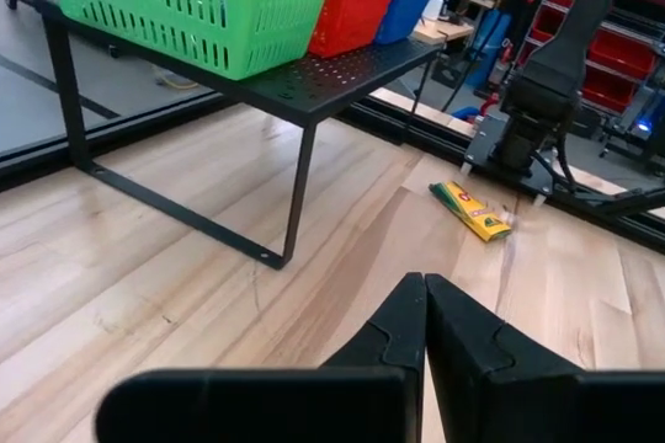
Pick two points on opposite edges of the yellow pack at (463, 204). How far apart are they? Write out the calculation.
True size ≈ 9.4 cm
Endpoints: (442, 184), (500, 237)
Apparent size = sqrt((500 - 442)^2 + (237 - 184)^2) = 79 px
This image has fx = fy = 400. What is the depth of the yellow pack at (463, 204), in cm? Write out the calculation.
Depth = focal length * true size / apparent size = 400 * 9.4 / 79 = 47.6 cm
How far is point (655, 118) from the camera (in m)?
3.35
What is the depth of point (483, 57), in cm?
335.7
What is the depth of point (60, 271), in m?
0.26
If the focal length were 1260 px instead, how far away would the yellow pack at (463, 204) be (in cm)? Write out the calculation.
Depth = focal length * true size / apparent size = 1260 * 9.4 / 79 = 149.9 cm
